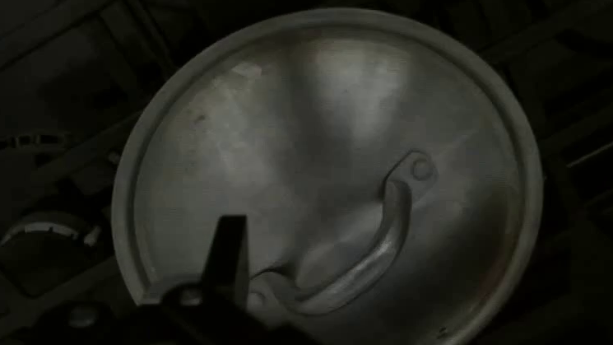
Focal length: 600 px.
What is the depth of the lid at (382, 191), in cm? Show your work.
Real size ~ 18.7 cm
Endpoints: (138, 122), (535, 235)
Apparent size = sqrt((535 - 138)**2 + (235 - 122)**2) = 413 px
Distance = focal length * real size / apparent size = 600 * 18.7 / 413 = 27.2 cm
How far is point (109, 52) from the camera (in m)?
0.256
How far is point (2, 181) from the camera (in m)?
0.311
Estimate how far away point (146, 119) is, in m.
0.250
